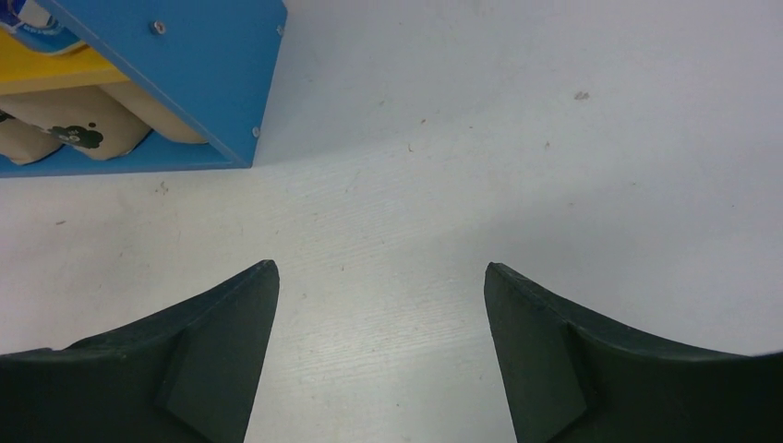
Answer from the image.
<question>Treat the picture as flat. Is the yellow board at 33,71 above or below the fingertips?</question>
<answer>above</answer>
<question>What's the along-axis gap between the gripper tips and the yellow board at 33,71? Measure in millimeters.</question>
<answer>approx. 176 mm</answer>
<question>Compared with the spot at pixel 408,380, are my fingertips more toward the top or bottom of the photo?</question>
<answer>top</answer>
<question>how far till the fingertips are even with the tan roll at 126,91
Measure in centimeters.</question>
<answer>approx. 21.1 cm</answer>
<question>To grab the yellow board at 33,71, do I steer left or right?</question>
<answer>left</answer>
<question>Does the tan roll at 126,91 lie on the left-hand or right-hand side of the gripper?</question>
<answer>left</answer>
